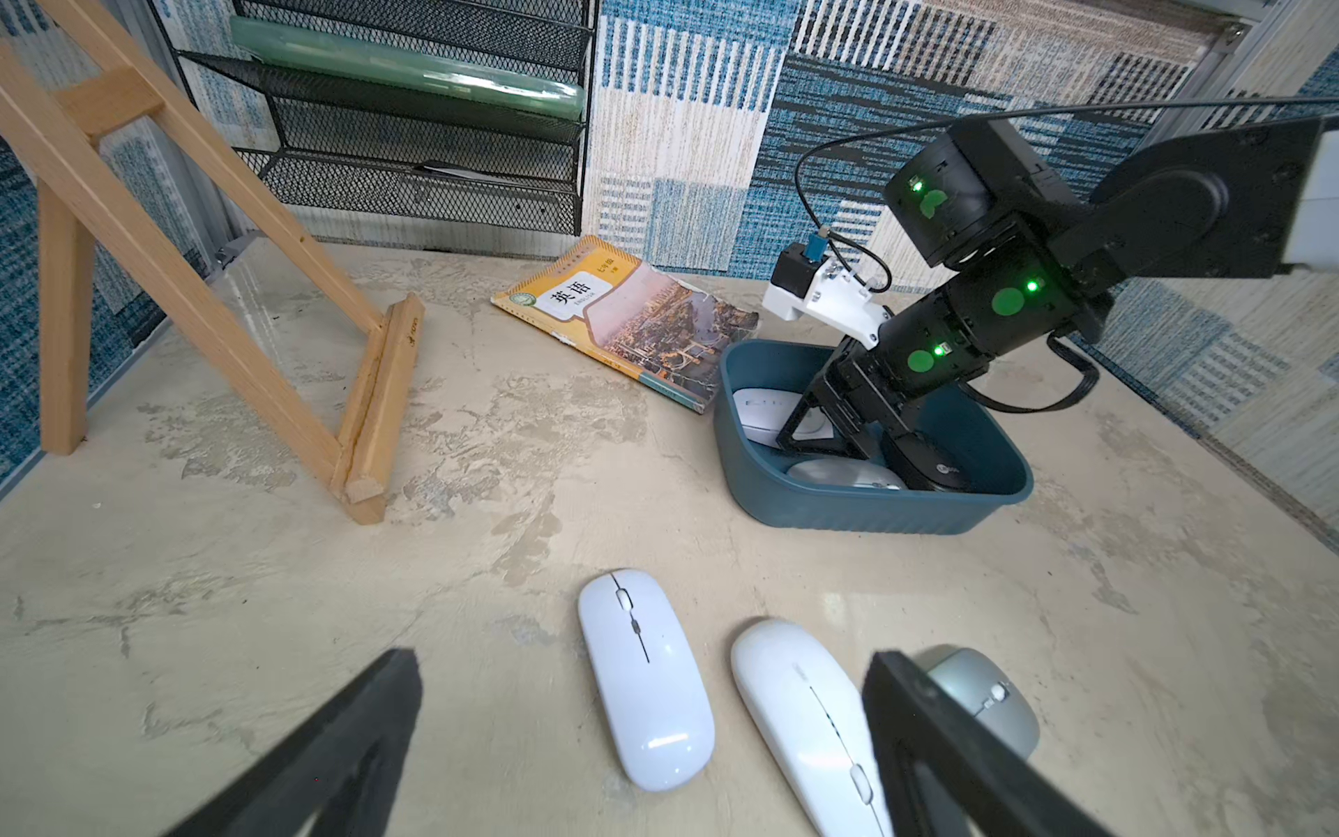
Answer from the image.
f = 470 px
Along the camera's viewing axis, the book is 509 millimeters out.
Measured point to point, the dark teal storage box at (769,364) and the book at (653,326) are 139 millimeters apart.
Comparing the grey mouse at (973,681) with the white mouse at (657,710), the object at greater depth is the grey mouse.
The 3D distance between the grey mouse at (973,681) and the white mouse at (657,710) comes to 196 millimeters.
